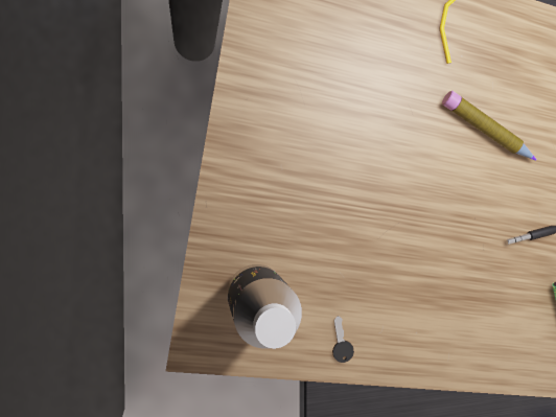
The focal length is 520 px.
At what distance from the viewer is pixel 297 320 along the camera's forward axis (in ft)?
1.38

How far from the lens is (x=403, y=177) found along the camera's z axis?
529mm

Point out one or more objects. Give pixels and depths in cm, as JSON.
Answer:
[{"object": "bottle", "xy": [263, 306], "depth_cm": 39.9}, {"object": "plug", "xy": [535, 234], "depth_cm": 54.6}, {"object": "marker", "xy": [486, 124], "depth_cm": 52.3}]

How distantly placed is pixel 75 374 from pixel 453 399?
47.8 centimetres

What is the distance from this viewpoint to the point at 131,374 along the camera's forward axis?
122.6 cm

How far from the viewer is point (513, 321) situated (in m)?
0.56

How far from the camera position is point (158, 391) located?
1.24m

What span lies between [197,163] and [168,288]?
292 mm

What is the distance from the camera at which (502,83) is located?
0.54 meters

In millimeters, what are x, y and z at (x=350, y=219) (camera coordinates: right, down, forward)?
(74, 12, 522)

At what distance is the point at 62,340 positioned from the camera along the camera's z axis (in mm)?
646

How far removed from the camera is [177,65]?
1203mm

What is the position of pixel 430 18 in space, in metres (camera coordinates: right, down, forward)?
(0.158, -0.198, 0.524)
